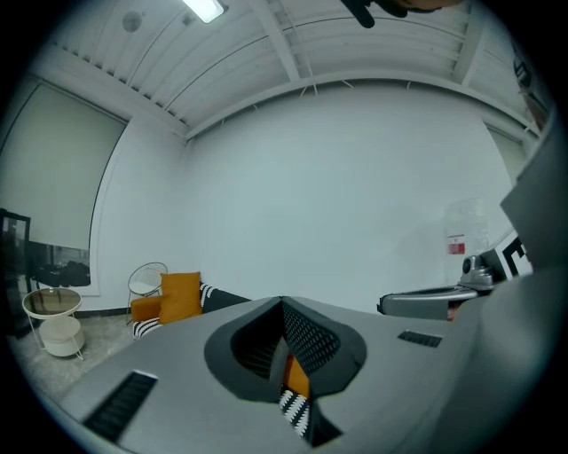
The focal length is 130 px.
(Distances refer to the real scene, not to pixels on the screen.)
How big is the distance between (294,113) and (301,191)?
0.895 metres

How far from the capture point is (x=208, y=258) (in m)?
1.183

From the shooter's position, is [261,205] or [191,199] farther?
[191,199]

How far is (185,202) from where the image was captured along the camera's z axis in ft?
4.833

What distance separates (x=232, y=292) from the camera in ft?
3.385

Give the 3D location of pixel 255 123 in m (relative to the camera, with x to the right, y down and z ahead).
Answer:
(-0.326, -1.167, 1.255)

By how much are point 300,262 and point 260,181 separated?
0.729m

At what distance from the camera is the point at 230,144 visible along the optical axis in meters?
1.337

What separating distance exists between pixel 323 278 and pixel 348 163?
0.815m

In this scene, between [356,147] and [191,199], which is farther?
[191,199]

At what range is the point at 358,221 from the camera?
77.7cm

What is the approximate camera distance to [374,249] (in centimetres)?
71.9

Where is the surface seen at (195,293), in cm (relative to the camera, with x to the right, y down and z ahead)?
(-82.2, 60.7, 103.6)

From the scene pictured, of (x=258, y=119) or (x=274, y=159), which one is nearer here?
(x=274, y=159)

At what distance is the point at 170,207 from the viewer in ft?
5.120

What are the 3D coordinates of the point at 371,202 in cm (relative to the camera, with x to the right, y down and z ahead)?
(55.8, -16.2, 76.3)

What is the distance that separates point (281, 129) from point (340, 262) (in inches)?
49.68

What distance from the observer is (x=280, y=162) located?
1.047m

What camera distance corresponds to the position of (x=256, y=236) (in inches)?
40.08

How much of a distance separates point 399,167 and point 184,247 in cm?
218.6

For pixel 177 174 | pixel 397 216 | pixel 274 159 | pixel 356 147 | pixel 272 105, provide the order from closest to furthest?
pixel 397 216 < pixel 356 147 < pixel 274 159 < pixel 272 105 < pixel 177 174

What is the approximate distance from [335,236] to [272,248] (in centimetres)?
44.6

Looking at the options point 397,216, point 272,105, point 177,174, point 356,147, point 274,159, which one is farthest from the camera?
point 177,174
